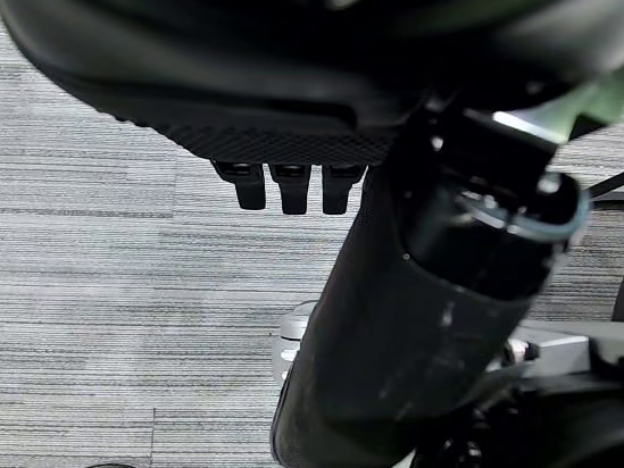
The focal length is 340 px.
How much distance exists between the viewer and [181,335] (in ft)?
1.98

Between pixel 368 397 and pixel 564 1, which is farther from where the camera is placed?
pixel 368 397

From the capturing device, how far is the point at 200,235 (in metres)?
0.65

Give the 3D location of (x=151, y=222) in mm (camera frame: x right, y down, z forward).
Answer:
(-300, -21, 655)

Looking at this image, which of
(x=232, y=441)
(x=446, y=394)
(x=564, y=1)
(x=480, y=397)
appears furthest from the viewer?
(x=232, y=441)

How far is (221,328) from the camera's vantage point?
61.0cm

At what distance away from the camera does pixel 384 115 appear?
6.1 centimetres

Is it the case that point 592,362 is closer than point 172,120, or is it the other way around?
point 172,120

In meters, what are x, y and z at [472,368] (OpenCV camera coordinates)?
(0.031, 0.026, 0.064)

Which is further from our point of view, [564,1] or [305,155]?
[305,155]

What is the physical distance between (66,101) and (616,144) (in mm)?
1210

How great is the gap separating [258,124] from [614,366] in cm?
10.9

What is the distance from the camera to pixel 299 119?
6.6 centimetres

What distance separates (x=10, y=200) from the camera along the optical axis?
0.65 m

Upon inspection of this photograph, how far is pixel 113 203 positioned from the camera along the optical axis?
2.165 ft

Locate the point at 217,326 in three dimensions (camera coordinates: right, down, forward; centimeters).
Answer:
(-16.9, 16.7, 61.1)

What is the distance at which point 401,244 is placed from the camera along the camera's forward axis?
59 millimetres

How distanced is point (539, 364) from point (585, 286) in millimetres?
755

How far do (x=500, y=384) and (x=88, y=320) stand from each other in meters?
0.69

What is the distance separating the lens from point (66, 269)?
24.61 inches

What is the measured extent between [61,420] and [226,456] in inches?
11.13

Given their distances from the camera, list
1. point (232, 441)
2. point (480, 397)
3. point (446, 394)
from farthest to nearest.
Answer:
point (232, 441) > point (480, 397) > point (446, 394)

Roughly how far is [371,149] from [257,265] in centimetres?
58.6
